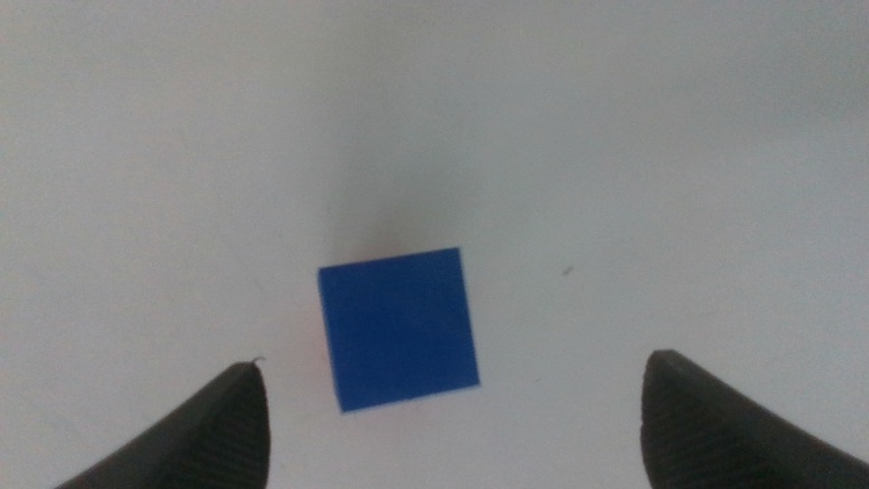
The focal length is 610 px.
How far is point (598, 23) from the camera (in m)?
0.38
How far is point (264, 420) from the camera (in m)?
0.12
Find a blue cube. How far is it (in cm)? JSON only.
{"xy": [401, 328], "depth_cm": 21.2}
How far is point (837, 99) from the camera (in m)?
0.42
